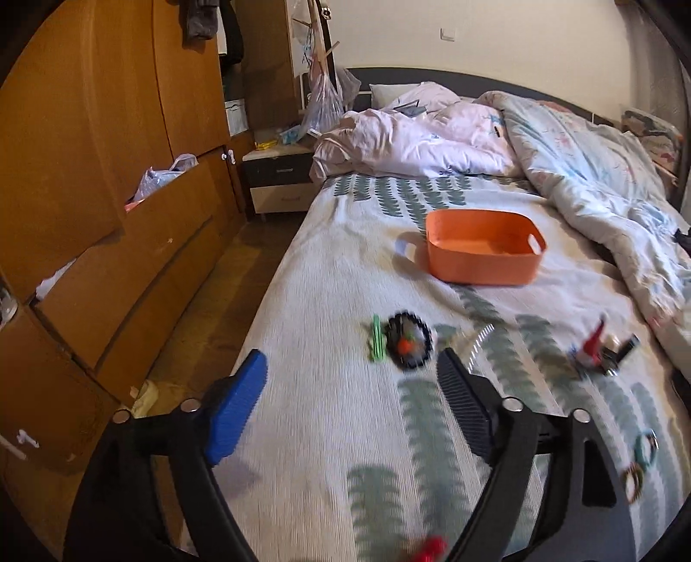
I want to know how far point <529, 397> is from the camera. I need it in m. 0.230 meters
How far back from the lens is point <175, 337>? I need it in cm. 86.7 centimeters
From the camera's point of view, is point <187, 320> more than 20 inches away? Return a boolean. true
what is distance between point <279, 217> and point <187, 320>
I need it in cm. 85.9 centimeters
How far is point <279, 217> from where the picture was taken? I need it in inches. 61.1 inches
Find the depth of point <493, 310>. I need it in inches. 12.7 inches
